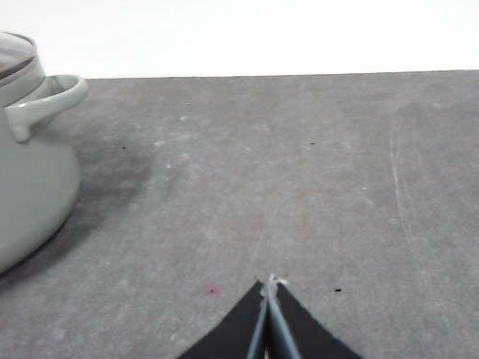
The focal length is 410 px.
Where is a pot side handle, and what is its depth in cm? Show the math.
Position in the image: (58, 92)
Edges: (11, 127), (80, 77)
Apparent span = √((80 − 11)² + (127 − 77)²) = 85 px
Actual span ≈ 6.3 cm
Depth = focal length × actual span / apparent span = 410 × 6.3 / 85 = 30.4 cm
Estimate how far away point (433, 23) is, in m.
0.667
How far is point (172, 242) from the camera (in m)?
0.339
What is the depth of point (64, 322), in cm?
27.2
